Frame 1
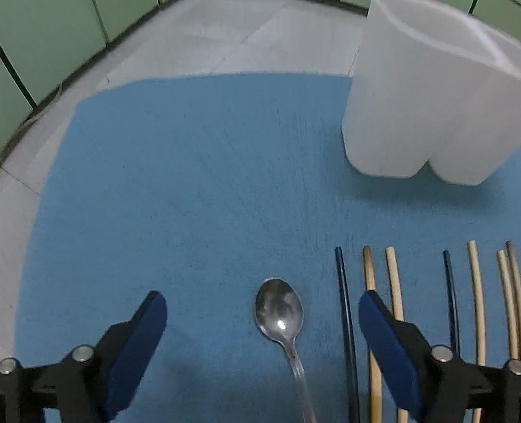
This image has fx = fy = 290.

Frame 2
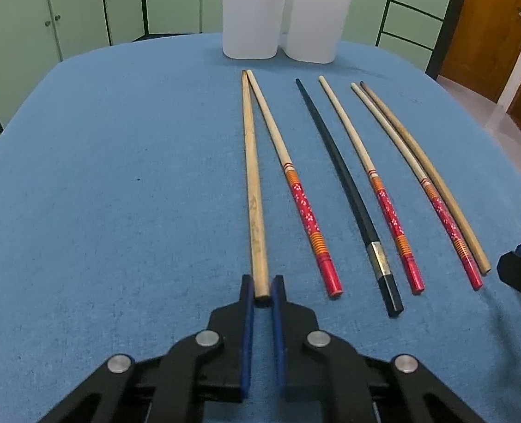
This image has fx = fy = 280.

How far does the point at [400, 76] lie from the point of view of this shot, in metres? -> Close to 0.328 meters.
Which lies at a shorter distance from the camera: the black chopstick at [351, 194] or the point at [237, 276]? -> The point at [237, 276] is in front.
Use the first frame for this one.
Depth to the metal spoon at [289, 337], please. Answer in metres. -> The metal spoon at [289, 337] sits about 0.153 meters away.
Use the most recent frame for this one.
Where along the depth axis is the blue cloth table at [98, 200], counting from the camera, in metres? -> Depth: 0.156 meters.
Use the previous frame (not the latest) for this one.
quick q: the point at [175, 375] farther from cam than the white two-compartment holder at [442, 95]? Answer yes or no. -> Yes.
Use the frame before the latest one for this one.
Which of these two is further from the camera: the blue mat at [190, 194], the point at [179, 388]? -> The blue mat at [190, 194] is further.
